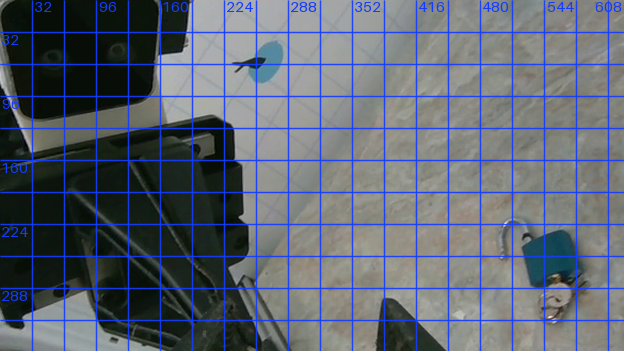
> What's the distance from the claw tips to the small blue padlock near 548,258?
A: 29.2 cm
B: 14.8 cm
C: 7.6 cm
A
